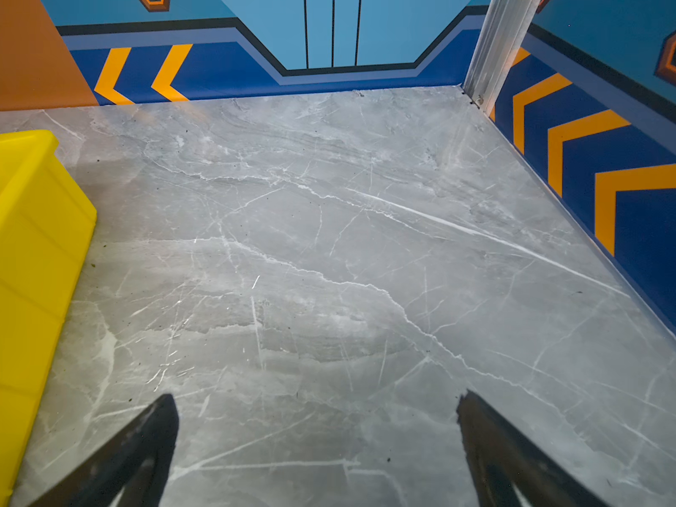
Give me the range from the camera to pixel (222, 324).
7.8 inches
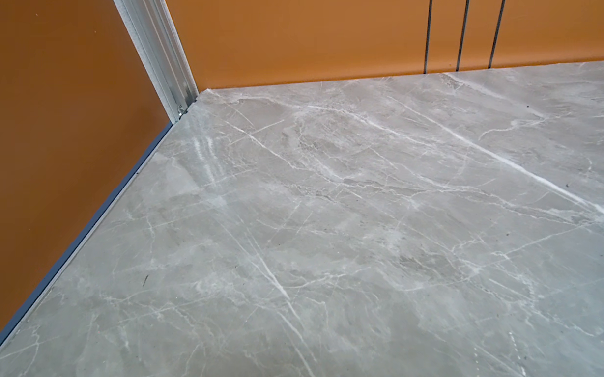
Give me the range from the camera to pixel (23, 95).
12.0 inches
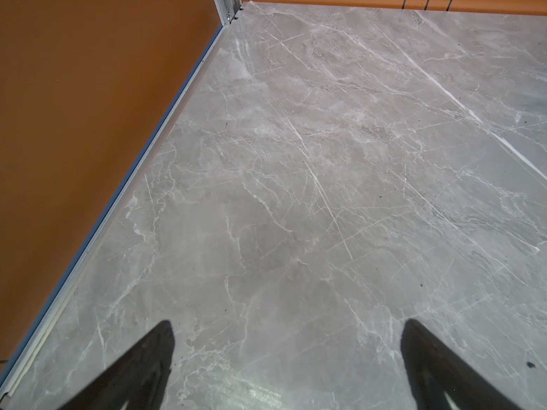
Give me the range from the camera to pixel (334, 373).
7.6 inches
